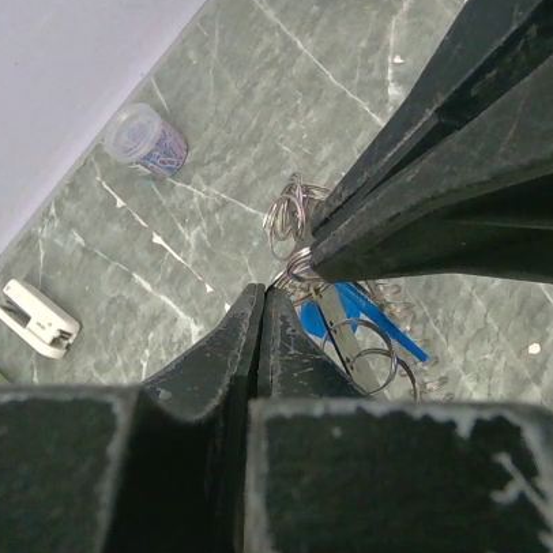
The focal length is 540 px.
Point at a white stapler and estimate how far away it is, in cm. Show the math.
Location: (26, 311)
Endpoints: (21, 337), (50, 301)
Size in pixels = sqrt((50 - 21)**2 + (337 - 301)**2) = 46 px
Real size ~ 4.2 cm
Distance from the camera = focal length * real size / size in pixels = 540 * 4.2 / 46 = 49.3 cm
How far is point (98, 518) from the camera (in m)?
0.033
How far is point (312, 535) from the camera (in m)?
0.029
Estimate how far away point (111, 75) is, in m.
0.606
